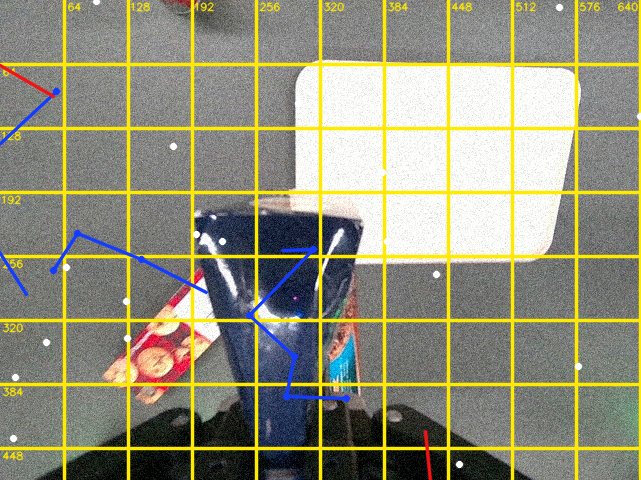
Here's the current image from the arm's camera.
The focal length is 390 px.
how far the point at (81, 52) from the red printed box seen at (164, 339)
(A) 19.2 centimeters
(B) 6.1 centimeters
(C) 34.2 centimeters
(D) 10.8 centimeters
(C)
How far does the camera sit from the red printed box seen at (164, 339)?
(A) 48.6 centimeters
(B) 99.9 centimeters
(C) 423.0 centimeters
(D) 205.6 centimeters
(A)
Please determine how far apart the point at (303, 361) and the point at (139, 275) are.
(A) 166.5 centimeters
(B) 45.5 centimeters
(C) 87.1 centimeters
(B)
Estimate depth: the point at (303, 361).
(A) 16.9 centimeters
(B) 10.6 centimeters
(B)
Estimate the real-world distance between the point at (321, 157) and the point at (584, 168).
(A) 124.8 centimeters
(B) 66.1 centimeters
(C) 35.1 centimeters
(C)
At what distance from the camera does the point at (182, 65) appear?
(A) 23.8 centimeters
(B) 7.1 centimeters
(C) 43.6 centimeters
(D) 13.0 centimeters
(C)
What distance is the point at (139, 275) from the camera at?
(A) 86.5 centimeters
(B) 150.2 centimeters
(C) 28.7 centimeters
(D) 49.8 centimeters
(D)
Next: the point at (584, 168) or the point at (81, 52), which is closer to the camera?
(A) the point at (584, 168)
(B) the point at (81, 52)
(B)
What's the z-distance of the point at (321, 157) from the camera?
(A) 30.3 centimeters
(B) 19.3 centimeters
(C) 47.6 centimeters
(C)
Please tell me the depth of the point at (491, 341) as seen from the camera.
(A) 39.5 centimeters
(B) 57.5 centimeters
(B)
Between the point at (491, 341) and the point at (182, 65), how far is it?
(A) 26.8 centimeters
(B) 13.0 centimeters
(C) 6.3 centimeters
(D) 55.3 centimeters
(D)
